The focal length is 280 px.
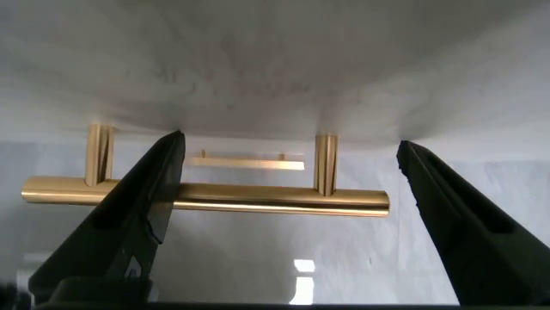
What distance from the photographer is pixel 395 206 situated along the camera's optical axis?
510mm

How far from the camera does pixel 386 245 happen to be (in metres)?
0.501

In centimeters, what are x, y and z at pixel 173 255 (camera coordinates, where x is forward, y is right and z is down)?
(50.0, -18.0, 18.1)

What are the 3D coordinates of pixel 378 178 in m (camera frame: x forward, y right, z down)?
(0.504, 0.189, 0.044)

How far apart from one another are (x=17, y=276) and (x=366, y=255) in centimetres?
61.1

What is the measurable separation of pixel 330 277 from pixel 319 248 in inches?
2.21

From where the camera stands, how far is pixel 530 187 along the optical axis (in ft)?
1.676

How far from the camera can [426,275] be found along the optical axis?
500 millimetres

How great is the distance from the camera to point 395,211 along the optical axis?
1.668 ft

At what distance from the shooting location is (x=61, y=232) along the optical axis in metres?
0.489

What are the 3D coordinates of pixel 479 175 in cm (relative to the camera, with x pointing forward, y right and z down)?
(51.8, 38.3, 3.9)

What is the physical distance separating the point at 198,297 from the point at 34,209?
1.075 feet

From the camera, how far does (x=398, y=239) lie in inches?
19.74

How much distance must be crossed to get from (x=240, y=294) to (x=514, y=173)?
551 mm

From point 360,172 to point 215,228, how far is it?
0.278 m

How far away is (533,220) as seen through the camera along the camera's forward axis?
51.2cm

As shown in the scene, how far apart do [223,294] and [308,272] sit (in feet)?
0.520

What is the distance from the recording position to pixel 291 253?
1.636ft
